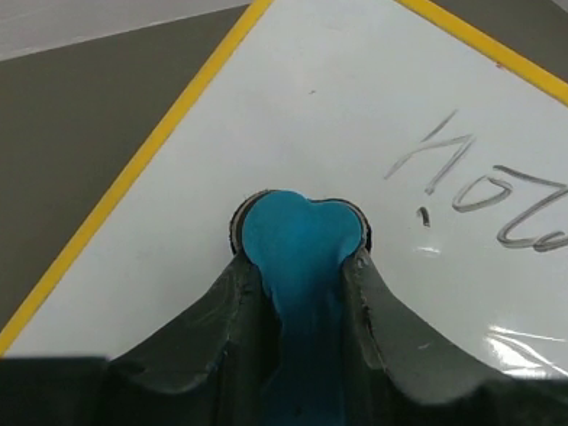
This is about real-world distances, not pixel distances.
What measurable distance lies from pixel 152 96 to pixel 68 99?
0.159 feet

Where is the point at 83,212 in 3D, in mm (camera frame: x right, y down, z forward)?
(-102, -1, 291)

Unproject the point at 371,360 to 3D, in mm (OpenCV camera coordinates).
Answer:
(13, 22, 84)

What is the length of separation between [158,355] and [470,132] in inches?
5.10

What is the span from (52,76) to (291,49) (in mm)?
211

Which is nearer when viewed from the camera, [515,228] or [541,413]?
[541,413]

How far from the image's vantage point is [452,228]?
17.1 centimetres

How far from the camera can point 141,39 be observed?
0.38 meters

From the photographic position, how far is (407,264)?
17.2cm

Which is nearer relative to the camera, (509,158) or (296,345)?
(296,345)

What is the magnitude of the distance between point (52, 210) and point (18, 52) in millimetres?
122

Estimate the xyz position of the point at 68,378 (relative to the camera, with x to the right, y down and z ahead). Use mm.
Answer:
(-15, 12, 41)

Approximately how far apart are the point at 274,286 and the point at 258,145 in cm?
6.8

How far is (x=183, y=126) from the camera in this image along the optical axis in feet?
0.63

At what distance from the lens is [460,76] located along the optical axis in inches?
7.00

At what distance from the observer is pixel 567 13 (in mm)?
499

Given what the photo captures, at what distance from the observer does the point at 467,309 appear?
0.552 ft

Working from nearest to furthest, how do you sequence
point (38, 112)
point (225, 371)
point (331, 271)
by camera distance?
1. point (225, 371)
2. point (331, 271)
3. point (38, 112)

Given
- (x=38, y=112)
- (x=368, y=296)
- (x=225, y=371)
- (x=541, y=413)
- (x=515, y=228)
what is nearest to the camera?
(x=541, y=413)

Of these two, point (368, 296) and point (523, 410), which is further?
point (368, 296)

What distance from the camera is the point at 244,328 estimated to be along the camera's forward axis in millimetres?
96

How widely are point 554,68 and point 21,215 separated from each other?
1.315ft

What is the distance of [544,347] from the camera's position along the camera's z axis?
163mm
